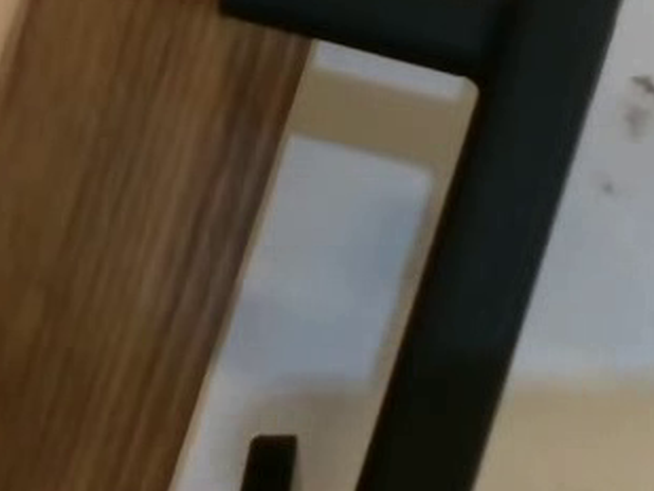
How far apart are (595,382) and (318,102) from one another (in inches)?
3.01

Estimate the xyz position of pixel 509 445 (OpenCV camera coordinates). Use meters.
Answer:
(0.034, 0.037, 0.235)

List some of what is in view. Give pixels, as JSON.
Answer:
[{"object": "black bar handle", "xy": [481, 269]}]

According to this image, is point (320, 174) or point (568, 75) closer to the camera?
point (568, 75)

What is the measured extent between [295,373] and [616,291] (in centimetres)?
6.3

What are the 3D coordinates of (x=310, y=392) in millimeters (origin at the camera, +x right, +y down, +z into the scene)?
(-3, 28, 245)

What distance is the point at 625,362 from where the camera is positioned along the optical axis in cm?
23.3

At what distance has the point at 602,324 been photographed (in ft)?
0.770

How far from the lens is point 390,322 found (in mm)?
244

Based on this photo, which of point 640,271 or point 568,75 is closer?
point 568,75

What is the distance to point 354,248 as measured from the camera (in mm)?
247

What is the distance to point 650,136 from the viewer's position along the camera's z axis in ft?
0.779

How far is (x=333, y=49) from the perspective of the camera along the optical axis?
0.832ft

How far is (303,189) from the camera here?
25.1 cm

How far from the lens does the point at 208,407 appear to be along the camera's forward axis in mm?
250

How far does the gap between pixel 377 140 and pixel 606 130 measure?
4.4cm
